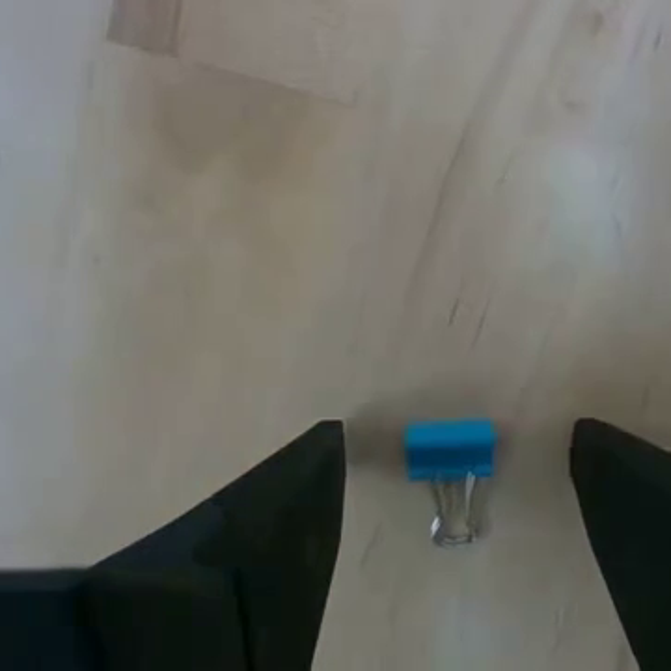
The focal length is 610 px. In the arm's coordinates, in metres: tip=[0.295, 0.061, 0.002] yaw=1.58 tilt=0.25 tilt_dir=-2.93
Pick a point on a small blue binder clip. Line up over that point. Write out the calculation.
Small blue binder clip: pixel (451, 448)
Going straight down, the gripper lands at: (462, 443)
Gap right in the picture ≈ -0.002 m
Gap up in the picture ≈ 0.001 m
Picture right, in the arm's axes = (cos(yaw), sin(yaw)) = (cos(1.58), sin(1.58)) = (-0.009, 1.000)
Picture up, in the arm's axes = (-sin(yaw), cos(yaw)) = (-1.000, -0.009)
Move = gap right * picture right + gap up * picture up = -0.002 * (-0.009, 1.000) + 0.001 * (-1.000, -0.009) = (-0.001, -0.002) m
Target = tip + move = (0.295, 0.061) + (-0.001, -0.002) = (0.294, 0.059) m
Distance to move = sqrt((-0.001)^2 + (-0.002)^2) = 0.002 m
Lined up to begin with (within 0.02 m)? 0.002 < 0.02, so yes
